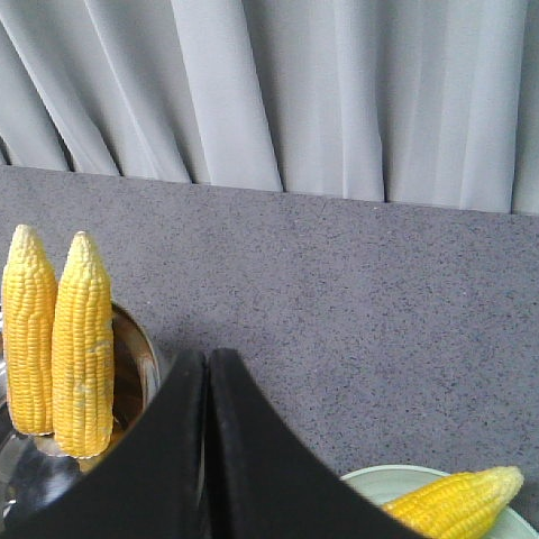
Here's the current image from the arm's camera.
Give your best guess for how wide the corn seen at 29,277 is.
3.9 cm

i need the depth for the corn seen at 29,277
42.5 cm

